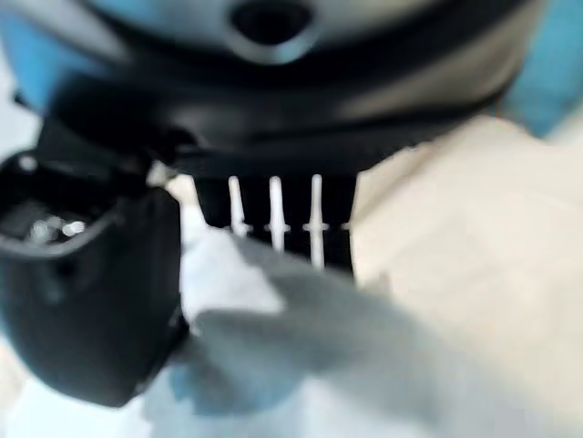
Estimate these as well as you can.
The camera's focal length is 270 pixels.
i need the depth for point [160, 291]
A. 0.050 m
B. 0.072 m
B
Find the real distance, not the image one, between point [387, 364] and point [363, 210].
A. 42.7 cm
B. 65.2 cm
A
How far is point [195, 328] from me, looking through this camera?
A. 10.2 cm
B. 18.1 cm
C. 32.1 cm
A
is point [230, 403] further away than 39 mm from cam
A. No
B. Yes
B
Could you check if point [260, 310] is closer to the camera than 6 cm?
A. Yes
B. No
B
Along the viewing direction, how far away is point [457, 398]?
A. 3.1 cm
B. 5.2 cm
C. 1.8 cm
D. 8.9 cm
D
